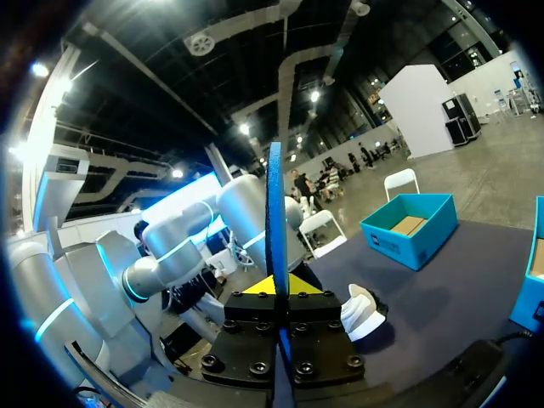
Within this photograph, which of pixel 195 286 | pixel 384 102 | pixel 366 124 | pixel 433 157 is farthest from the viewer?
pixel 366 124

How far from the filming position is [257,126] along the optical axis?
6474 millimetres

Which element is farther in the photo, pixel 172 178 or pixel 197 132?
pixel 172 178

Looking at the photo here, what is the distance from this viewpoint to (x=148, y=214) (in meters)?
1.58

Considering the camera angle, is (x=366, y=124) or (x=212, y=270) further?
(x=366, y=124)

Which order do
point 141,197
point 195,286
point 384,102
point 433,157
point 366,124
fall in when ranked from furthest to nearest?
1. point 366,124
2. point 141,197
3. point 384,102
4. point 433,157
5. point 195,286

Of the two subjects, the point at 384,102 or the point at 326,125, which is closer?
the point at 384,102

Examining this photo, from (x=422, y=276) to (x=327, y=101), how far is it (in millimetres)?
7821

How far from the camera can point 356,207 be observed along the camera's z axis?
412.5 cm

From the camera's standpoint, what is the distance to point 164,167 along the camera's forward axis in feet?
17.29

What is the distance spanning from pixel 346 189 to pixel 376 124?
3086 mm

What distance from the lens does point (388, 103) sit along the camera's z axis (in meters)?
4.53

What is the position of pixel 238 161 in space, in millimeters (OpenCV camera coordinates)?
(-1808, -1908, 6783)

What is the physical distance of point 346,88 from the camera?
19.290 ft

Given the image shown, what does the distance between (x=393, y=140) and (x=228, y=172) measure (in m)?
6.54

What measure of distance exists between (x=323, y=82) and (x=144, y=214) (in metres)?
6.92

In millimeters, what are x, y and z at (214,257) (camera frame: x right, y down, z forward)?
(-1828, 1290, 4356)

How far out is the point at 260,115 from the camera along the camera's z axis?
6.18m

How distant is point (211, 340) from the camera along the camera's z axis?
1359 millimetres

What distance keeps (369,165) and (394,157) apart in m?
1.15

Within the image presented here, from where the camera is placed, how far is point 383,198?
356.6 centimetres

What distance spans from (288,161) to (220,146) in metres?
2.69

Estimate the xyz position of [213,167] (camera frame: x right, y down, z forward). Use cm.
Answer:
(-256.5, -150.7, 608.0)
